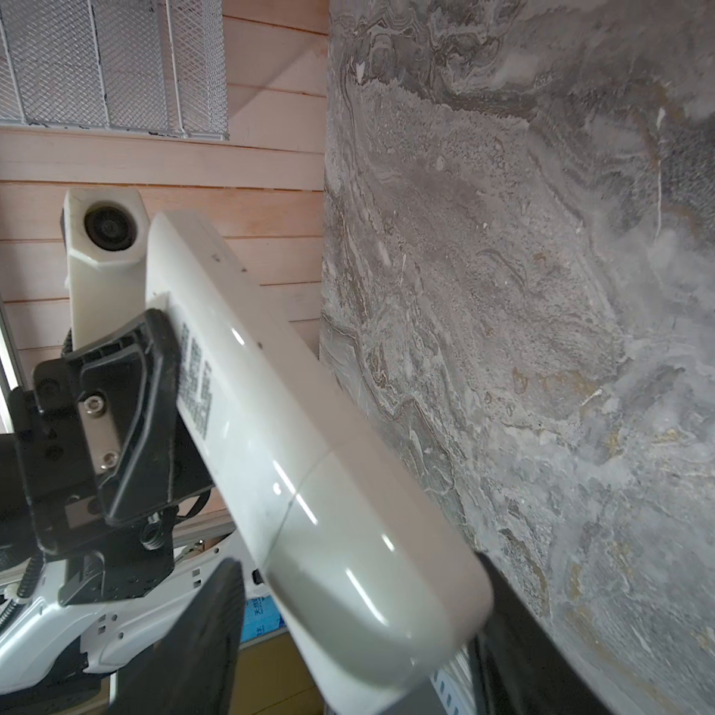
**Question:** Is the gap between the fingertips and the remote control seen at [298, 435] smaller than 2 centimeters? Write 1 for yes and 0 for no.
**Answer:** 0

